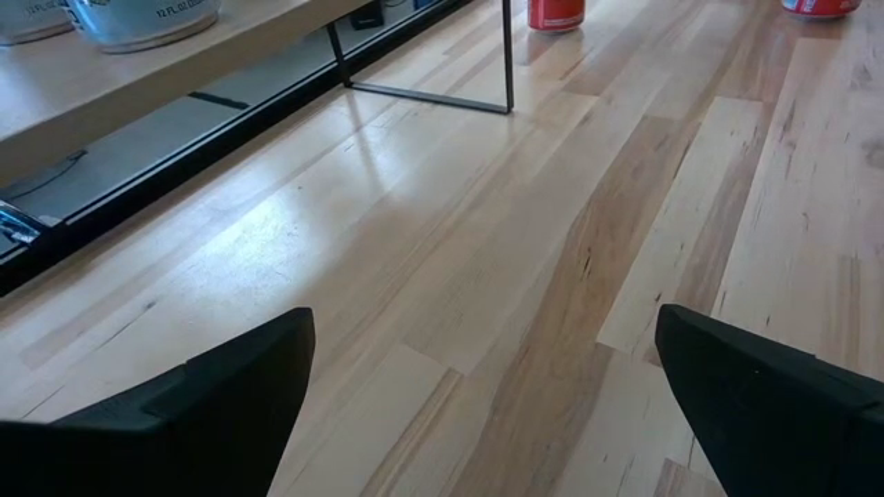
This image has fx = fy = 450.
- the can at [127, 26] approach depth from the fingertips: 93 mm
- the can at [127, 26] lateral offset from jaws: 133 mm left
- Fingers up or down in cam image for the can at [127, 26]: up
